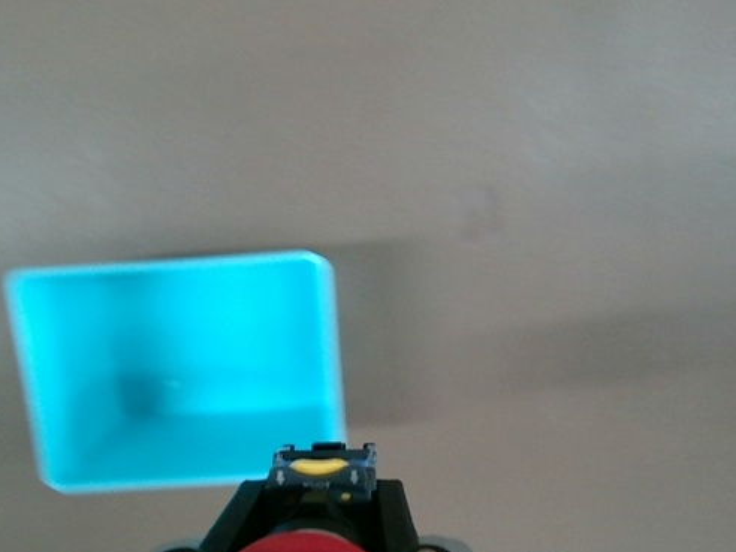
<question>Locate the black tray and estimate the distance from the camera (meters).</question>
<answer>There isn't a black tray in this view.</answer>
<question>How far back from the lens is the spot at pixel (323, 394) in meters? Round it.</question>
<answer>0.34 m</answer>
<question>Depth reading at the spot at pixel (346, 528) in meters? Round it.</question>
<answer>0.12 m</answer>
